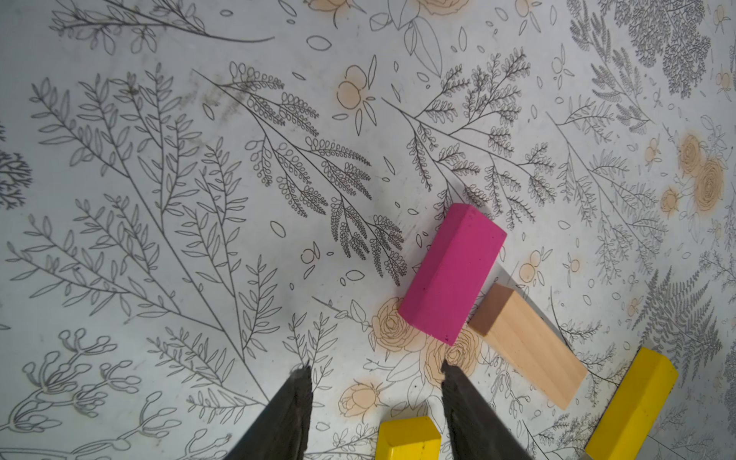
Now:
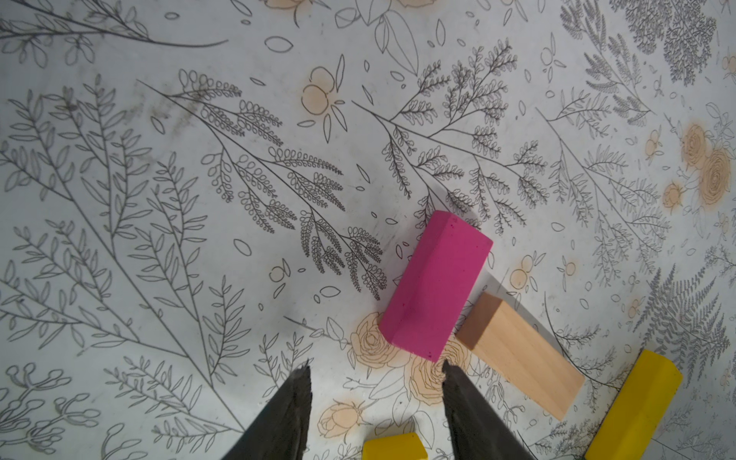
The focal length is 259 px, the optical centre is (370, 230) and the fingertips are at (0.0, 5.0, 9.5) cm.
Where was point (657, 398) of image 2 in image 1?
[655, 394]
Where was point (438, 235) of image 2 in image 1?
[456, 226]
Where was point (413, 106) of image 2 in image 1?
[436, 105]
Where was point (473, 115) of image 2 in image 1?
[489, 116]
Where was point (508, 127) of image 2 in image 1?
[521, 129]
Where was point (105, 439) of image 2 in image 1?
[144, 406]
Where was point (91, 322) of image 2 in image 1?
[138, 292]
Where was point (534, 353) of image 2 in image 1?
[541, 343]
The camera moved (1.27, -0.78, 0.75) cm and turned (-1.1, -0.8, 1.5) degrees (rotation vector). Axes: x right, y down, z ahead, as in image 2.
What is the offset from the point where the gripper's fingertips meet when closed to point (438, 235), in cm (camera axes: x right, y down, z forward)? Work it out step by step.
In image 1: (456, 226)
Lens distortion: small
Corrected for the turn = (456, 226) rotated by (1.1, 0.8, -1.5) degrees = (460, 219)
Shift in x = 460 - 438 = 22 px
Pixels from centre = 460 - 370 = 90 px
Depth = (focal length * move right - pixels from centre * move ahead) / shift = (259 * 1.27 - 90 * 0.75) / 22 = (328.93 - 67.5) / 22 = 261.43 / 22 = 11.9 cm
Right of the camera = (x - centre x) * depth / focal length = (438 - 370) * 11.9 / 259 = 3.1 cm
Down from the camera = (y - centre y) * depth / focal length = (235 - 230) * 11.9 / 259 = 0.2 cm
Offset = (right, down, depth) - fingertips = (3.1, 0.2, 11.9) - (0.0, 5.0, 9.5) = (3.1, -4.8, 2.4) cm
Between the fingers? no
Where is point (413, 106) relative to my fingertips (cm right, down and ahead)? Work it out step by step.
In image 1: (436, 105)
Lens distortion: small
Corrected for the turn = (436, 105) rotated by (1.1, 0.8, -1.5) degrees = (437, 97)
Shift in x = 437 - 413 = 24 px
Pixels from centre = 437 - 370 = 67 px
Depth = (focal length * move right - pixels from centre * move ahead) / shift = (259 * 1.27 - 67 * 0.75) / 24 = (328.93 - 50.25) / 24 = 278.68 / 24 = 11.6 cm
Right of the camera ~ 2.0 cm
Down from the camera ~ -5.2 cm
Offset = (right, down, depth) - fingertips = (2.0, -5.2, 11.6) - (0.0, 5.0, 9.5) = (2.0, -10.2, 2.1) cm
Between the fingers? no
